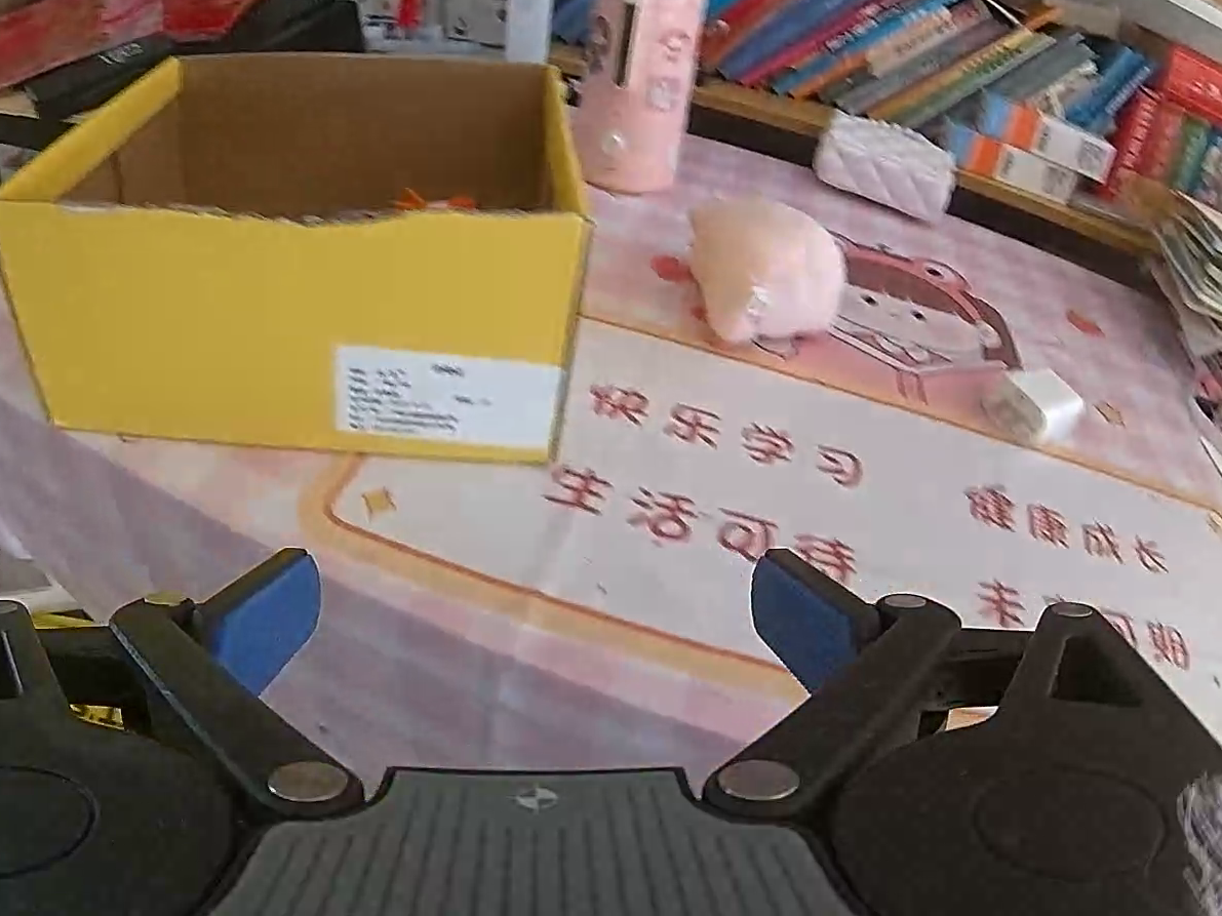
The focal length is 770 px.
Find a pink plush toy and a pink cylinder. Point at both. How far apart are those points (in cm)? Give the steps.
Pink plush toy: pixel (764, 271), depth ≈ 37.4 cm
Pink cylinder: pixel (645, 79), depth ≈ 51.1 cm
Gap in the image plane ≈ 16.1 cm
Depth gap = 51.1 - 37.4 = 13.7 cm
Distance = √(gap in the image plane² + depth gap²) = √(16.1² + 13.7²) = 21.1 cm
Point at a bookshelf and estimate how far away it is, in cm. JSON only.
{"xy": [920, 1], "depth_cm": 61.8}
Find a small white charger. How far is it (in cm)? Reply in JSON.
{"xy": [1034, 404], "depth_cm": 35.6}
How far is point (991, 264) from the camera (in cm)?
56.3
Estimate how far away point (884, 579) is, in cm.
28.8
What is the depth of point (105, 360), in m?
0.284
